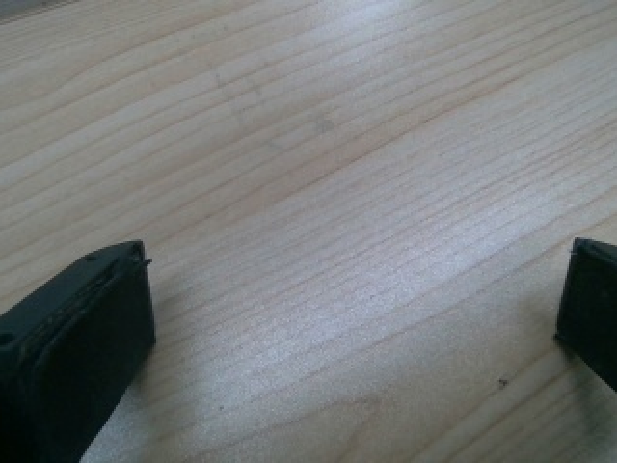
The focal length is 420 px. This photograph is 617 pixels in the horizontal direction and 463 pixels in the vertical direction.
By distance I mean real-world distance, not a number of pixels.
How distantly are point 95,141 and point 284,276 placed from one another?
0.230ft

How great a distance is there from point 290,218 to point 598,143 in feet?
0.299

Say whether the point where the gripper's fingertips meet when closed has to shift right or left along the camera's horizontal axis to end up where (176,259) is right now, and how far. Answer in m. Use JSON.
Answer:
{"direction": "left", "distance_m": 0.043}

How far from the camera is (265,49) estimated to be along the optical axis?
137mm

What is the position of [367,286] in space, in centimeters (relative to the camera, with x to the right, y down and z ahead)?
(1.4, 1.3, 10.1)

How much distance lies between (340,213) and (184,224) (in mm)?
41

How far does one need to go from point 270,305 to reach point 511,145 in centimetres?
8.2

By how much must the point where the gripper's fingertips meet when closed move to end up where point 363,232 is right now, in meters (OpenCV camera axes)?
(0.004, -0.007, -0.006)

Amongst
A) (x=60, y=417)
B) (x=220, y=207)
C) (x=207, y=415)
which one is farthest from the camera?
(x=220, y=207)

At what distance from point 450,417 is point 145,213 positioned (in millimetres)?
89

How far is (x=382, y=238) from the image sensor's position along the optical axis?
107mm

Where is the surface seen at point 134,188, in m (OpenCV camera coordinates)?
(-0.048, -0.012, 0.115)

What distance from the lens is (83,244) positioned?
0.353ft

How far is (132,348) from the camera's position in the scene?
3.08 inches

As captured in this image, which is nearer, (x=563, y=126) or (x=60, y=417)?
(x=60, y=417)

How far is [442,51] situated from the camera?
5.36 inches

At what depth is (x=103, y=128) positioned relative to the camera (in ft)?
0.407

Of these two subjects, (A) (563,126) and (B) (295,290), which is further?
(A) (563,126)

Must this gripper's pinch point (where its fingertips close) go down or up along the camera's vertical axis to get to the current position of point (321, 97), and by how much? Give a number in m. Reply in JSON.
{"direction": "up", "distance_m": 0.049}

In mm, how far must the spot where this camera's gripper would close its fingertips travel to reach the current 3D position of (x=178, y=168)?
53

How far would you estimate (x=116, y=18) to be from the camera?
0.145 meters

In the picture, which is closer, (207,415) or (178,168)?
(207,415)

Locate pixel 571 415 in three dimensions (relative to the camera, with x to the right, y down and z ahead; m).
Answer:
(0.056, 0.039, 0.088)

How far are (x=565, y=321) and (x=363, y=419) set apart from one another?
1.94 inches

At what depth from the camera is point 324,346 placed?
0.313 ft

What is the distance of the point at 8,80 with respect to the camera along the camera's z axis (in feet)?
0.437

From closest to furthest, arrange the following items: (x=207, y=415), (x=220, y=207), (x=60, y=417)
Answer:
(x=60, y=417) < (x=207, y=415) < (x=220, y=207)
